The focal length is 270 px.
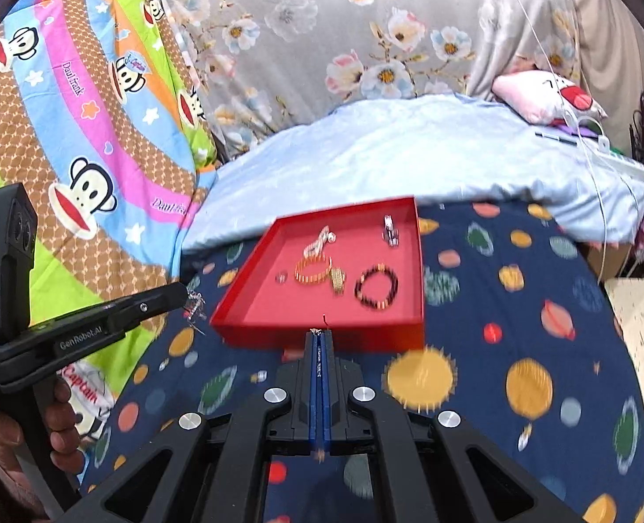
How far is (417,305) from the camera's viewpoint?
0.288m

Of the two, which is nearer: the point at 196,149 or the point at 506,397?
the point at 506,397

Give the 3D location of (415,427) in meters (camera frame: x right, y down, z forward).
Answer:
(0.028, 0.048, 0.066)

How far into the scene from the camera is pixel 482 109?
0.791 metres

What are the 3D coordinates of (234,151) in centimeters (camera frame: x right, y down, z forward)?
(-42.7, -54.5, 122.6)

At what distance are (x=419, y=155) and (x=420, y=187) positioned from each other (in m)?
0.167

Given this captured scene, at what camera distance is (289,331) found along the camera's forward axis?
0.876 ft

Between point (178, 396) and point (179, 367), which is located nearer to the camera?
point (178, 396)

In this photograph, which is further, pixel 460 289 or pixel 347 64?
pixel 347 64

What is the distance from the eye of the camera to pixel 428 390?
21.0 centimetres

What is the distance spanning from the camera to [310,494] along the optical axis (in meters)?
0.165

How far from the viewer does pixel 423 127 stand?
748 millimetres

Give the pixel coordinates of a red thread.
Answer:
(323, 324)

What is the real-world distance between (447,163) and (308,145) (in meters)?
0.554

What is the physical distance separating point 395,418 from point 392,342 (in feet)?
0.607

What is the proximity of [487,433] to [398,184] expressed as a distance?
0.417 meters

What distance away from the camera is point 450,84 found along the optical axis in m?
0.870

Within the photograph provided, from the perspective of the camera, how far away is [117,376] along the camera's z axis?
0.363 metres
